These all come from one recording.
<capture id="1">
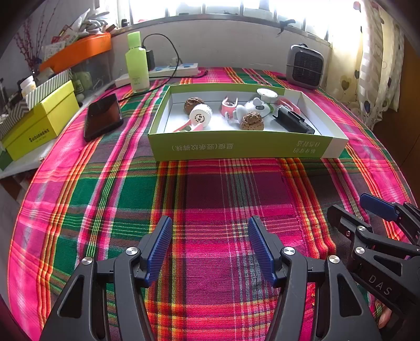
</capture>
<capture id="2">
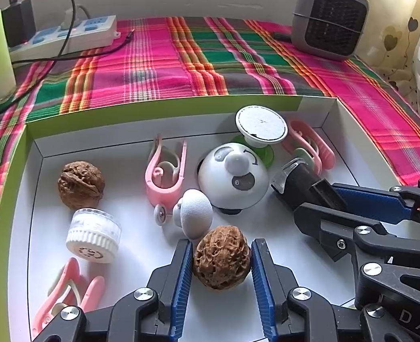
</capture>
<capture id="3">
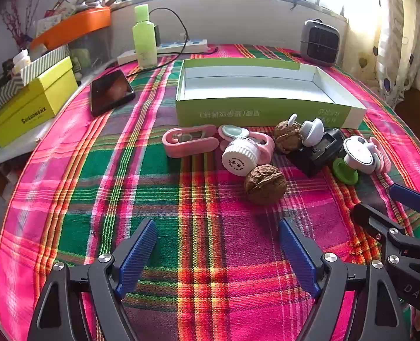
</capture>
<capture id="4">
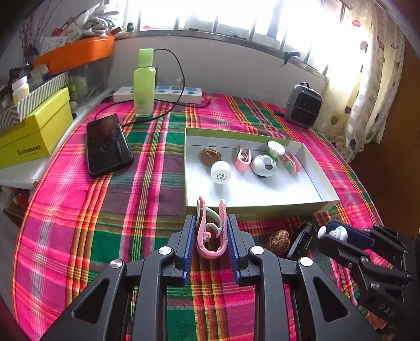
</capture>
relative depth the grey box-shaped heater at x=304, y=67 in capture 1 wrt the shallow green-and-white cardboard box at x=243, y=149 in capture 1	0.16m
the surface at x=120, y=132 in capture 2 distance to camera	0.16m
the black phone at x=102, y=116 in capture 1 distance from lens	0.23m
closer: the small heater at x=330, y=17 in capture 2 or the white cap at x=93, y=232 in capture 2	the white cap
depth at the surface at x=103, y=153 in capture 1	0.18m
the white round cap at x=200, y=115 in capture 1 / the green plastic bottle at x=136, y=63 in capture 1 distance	0.25m
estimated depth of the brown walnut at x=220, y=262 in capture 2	0.10m
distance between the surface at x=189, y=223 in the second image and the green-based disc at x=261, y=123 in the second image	0.08m
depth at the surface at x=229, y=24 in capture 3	0.48m
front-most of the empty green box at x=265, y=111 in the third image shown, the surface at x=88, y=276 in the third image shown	the surface at x=88, y=276 in the third image shown
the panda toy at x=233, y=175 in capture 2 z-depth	0.14m
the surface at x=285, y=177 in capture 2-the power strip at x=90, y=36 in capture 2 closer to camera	the surface at x=285, y=177 in capture 2
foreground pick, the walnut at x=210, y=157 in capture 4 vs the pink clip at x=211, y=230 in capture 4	the pink clip
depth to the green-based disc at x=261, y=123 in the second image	0.15m
